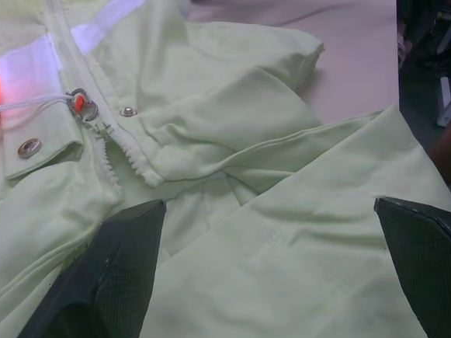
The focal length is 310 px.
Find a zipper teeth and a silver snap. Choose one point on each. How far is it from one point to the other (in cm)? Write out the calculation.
Zipper teeth: pixel (134, 160), depth ≈ 14.8 cm
Silver snap: pixel (29, 148), depth ≈ 16.2 cm
Gap across the image ≈ 6.1 cm
Depth gap = 16.2 - 14.8 = 1.4 cm
Distance = √(gap across the image² + depth gap²) = √(6.1² + 1.4²) = 6.3 cm
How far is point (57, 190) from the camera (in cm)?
13.5
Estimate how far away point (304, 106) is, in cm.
17.5
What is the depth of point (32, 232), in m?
0.117
